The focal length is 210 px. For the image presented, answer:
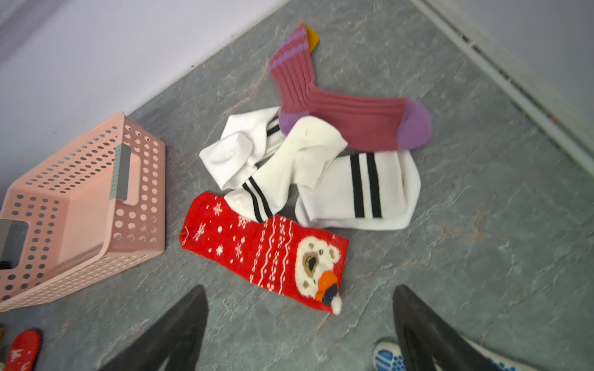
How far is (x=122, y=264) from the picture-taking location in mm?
295

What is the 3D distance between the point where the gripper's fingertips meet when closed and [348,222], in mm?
141

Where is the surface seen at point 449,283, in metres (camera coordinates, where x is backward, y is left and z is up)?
(-0.187, -0.137, -0.087)

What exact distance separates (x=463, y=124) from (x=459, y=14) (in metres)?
0.153

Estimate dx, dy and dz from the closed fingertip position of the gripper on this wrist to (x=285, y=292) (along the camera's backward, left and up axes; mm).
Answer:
(-136, 15, -65)

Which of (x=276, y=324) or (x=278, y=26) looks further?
(x=278, y=26)

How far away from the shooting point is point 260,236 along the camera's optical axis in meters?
0.258

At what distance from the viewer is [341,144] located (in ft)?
0.799

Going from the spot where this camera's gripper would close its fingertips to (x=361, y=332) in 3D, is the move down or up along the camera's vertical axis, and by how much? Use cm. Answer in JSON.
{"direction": "down", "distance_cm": 8.7}

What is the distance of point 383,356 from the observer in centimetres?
18.5

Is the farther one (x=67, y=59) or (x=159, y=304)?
(x=67, y=59)

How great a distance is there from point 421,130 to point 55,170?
1.935ft

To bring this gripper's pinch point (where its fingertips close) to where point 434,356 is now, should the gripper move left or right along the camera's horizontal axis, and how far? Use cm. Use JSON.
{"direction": "right", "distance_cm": 4.7}

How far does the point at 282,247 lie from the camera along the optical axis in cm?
24.1

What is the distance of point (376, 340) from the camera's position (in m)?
0.195

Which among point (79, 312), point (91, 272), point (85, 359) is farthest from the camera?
point (79, 312)

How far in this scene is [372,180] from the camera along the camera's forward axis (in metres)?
0.230

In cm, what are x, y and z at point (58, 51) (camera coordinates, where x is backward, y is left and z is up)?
(-37.4, 43.3, 21.6)

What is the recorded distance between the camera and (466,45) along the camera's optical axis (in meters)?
0.249

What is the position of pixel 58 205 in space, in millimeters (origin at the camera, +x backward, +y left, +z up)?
(-419, 483, -48)

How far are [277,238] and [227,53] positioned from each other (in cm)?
35.8

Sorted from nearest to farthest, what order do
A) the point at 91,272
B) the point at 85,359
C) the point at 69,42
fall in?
the point at 91,272 < the point at 85,359 < the point at 69,42

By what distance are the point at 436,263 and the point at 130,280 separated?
41.7 cm

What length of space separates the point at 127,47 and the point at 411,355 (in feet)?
1.879

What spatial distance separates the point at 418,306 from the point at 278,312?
0.191 meters

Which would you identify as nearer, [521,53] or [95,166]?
[521,53]

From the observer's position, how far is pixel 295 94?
1.001ft
